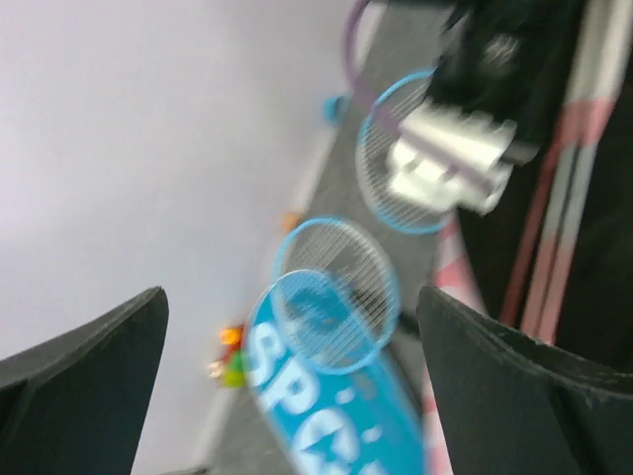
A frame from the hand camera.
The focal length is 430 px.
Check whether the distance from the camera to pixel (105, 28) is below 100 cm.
yes
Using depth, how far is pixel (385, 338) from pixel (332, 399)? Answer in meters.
0.122
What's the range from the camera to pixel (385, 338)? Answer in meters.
0.556
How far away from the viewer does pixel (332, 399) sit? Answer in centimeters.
59.6
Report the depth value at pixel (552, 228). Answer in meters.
0.437
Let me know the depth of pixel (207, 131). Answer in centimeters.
60.5
